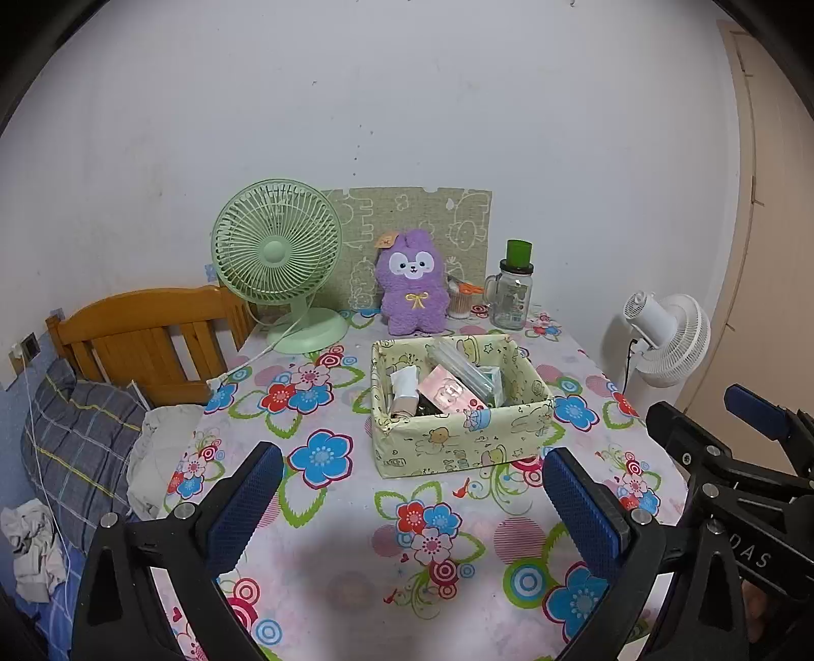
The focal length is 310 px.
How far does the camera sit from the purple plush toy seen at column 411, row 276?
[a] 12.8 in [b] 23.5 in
b

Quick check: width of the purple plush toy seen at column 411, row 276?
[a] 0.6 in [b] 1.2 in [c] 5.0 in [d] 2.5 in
c

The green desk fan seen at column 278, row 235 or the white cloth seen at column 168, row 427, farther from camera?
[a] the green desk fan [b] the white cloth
b

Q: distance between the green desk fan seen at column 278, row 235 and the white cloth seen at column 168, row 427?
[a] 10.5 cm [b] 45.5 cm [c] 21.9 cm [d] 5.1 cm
b

